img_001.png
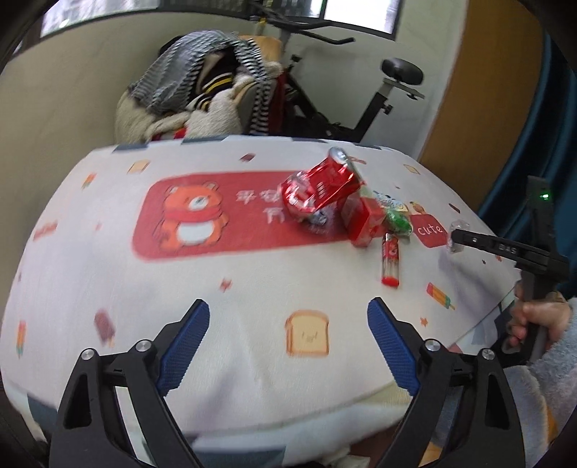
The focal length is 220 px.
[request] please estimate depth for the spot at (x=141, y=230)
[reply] 0.244 m
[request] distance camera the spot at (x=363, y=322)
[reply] 0.205 m
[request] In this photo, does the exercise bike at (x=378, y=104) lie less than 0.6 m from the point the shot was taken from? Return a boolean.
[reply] False
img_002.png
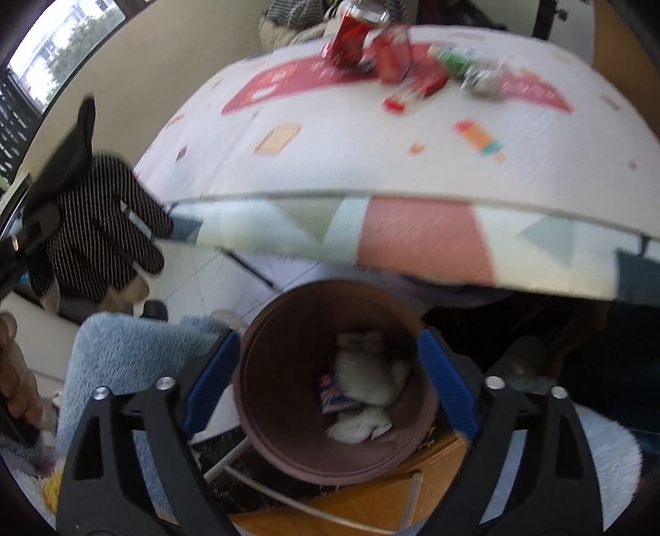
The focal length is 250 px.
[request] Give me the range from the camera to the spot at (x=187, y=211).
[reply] 0.238 m
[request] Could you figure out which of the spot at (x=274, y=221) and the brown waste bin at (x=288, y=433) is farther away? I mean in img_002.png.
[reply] The brown waste bin at (x=288, y=433)
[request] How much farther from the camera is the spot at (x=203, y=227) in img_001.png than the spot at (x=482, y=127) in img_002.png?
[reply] 0.107 m
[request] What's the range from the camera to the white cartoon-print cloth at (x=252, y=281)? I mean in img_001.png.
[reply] 0.223 m
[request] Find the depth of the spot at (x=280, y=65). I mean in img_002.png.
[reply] 0.384 m
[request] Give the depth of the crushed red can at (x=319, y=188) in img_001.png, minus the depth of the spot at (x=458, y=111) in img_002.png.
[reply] 0.089 m
